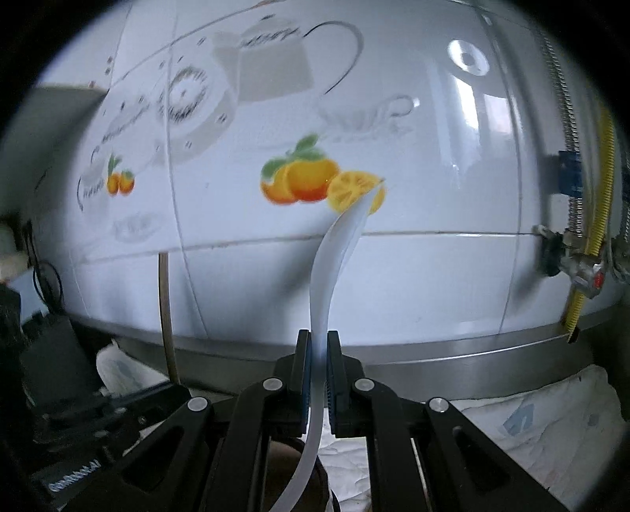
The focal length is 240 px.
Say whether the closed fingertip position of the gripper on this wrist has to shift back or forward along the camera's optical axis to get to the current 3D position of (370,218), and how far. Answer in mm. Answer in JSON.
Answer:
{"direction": "forward", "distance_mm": 71}

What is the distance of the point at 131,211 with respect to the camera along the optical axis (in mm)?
236

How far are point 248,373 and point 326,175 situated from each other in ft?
0.732

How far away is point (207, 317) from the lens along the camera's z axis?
26.7cm

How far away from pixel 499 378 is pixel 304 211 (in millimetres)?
288

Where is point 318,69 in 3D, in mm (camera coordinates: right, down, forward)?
(3, -178, 159)

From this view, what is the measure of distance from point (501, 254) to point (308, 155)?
20.8cm

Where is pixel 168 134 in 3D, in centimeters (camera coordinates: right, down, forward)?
(-15.9, -14.8, 19.7)

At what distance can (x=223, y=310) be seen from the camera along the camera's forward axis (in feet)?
0.851

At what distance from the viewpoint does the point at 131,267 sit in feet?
0.870

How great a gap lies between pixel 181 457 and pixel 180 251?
0.792 feet

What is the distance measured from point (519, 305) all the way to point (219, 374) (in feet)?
1.202

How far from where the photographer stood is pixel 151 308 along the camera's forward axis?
284 millimetres

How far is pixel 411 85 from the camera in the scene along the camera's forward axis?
15.3 centimetres

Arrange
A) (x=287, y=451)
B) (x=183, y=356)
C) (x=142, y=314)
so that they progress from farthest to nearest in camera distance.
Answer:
(x=142, y=314) → (x=183, y=356) → (x=287, y=451)

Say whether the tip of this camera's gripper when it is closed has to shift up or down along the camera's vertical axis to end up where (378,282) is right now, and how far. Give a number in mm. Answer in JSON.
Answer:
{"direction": "up", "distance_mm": 25}

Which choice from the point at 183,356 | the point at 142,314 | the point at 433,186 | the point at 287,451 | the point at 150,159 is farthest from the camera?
the point at 142,314

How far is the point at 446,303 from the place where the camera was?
215 mm

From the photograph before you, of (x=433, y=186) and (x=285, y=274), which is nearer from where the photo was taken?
(x=433, y=186)

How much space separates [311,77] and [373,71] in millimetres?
55

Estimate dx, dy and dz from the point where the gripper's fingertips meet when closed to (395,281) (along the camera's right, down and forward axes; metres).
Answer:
(0.073, -0.027, 0.087)

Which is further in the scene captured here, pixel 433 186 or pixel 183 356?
pixel 183 356

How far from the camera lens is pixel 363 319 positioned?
0.771 feet

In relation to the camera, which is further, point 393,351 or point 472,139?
point 393,351

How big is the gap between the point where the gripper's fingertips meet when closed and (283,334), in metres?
0.136

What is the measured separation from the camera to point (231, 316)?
260 mm

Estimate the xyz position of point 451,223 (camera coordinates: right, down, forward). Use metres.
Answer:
(0.122, -0.041, 0.189)
